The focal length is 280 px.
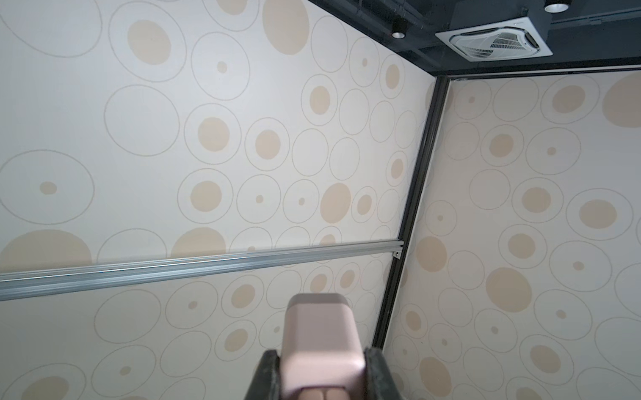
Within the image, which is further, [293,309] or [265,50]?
[265,50]

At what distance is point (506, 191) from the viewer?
0.744 meters

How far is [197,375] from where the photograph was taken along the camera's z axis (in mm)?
645

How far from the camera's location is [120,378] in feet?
1.781

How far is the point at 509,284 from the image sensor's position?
73.1 centimetres

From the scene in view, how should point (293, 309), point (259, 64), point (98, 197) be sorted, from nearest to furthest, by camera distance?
point (293, 309) → point (98, 197) → point (259, 64)

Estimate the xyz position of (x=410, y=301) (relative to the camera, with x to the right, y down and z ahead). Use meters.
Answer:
(0.303, 0.323, 0.955)

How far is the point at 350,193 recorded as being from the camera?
0.780 meters

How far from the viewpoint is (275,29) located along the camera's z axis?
1.802 feet

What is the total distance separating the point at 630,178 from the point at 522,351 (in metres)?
0.431

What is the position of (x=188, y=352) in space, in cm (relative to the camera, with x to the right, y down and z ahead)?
(-29.0, 31.4, 61.6)

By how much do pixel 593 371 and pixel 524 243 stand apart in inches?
10.80

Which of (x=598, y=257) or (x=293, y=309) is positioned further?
(x=598, y=257)

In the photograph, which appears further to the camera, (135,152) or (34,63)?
(135,152)

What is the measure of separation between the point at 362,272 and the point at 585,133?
2.098 feet

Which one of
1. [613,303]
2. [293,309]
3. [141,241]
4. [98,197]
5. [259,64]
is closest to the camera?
[293,309]

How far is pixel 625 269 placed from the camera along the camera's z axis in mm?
572

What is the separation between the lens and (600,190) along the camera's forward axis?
0.605 meters

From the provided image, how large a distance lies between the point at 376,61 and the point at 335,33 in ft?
0.460

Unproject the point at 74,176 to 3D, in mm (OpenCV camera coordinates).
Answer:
(-370, -33, 425)

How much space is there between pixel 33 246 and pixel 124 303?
6.45 inches

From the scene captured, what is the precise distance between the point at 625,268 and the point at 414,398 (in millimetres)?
672

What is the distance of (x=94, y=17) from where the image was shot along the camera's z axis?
0.396 m
